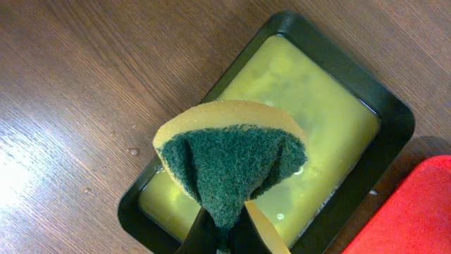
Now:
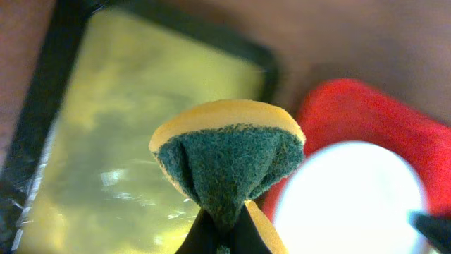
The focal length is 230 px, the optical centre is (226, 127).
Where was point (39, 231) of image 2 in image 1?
[163, 182]
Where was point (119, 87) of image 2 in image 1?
[264, 95]
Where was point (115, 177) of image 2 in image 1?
hidden
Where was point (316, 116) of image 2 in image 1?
[414, 179]
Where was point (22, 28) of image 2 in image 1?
[215, 32]
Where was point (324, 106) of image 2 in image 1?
[424, 173]
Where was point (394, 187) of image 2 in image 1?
out of view
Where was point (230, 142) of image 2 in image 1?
moved
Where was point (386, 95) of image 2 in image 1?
out of view
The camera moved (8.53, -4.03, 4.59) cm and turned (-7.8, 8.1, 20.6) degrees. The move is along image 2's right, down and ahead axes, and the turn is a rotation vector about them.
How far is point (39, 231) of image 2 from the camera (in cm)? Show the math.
In image 1: (163, 182)
Lens distortion: small
Without the rotation = (163, 182) rotated by (7.8, -8.1, -20.6) degrees = (148, 177)
Disparity in x = 148 - 39 = 109 px
Pixels from centre = 148 - 226 = -78 px
Depth = (focal length · move right - pixels from centre · move ahead) / disparity = (230 · 8.53 - (-78) · 4.59) / 109 = (1961.9 - (-358.02)) / 109 = 2319.92 / 109 = 21.3 cm
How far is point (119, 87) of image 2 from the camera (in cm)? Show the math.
In image 1: (264, 95)
Lens distortion: small
Without the rotation = (264, 95) rotated by (7.8, -8.1, -20.6) degrees = (213, 57)
Disparity in x = 213 - 119 = 94 px
Pixels from centre = 213 - 226 = -13 px
Depth = (focal length · move right - pixels from centre · move ahead) / disparity = (230 · 8.53 - (-13) · 4.59) / 94 = (1961.9 - (-59.67)) / 94 = 2021.57 / 94 = 21.5 cm
